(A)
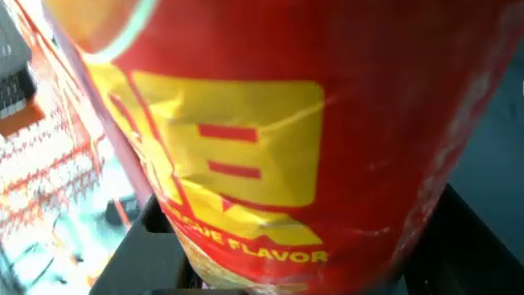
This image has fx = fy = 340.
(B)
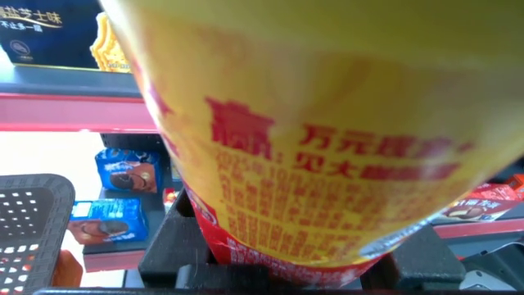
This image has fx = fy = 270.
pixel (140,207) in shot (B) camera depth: 51.7 cm
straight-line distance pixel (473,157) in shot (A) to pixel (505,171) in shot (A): 2.5 cm
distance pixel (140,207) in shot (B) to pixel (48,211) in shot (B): 25.6 cm
